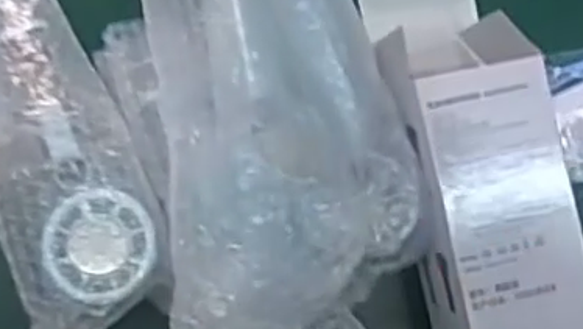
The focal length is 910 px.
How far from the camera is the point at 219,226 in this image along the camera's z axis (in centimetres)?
42.4

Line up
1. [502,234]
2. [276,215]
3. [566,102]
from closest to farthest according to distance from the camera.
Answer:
1. [276,215]
2. [502,234]
3. [566,102]

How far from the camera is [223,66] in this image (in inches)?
17.08

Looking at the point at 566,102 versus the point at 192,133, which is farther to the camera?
the point at 566,102

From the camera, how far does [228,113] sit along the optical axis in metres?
0.433

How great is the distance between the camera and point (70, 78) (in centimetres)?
47.2

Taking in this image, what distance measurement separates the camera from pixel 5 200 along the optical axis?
46.4 cm

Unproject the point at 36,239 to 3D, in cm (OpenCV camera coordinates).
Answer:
(-12.9, 3.8, 45.6)

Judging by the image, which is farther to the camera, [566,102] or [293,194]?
[566,102]

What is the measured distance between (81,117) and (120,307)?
3.88 inches

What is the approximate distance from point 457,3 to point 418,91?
0.302 feet

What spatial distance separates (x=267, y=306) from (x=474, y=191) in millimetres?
128

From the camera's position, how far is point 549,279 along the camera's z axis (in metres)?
0.471

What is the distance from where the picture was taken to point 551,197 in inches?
18.61

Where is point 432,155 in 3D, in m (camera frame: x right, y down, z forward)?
(0.074, -0.005, 0.476)

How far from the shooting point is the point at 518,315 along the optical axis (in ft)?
1.543

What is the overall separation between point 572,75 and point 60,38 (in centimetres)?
29.9

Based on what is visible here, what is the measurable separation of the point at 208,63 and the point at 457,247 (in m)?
0.161

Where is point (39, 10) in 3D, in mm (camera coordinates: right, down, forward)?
(-135, -83, 483)

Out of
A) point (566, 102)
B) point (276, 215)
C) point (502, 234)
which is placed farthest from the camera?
point (566, 102)

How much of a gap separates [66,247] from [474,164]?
21.4 cm

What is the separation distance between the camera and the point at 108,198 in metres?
0.455

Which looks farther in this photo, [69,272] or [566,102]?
[566,102]
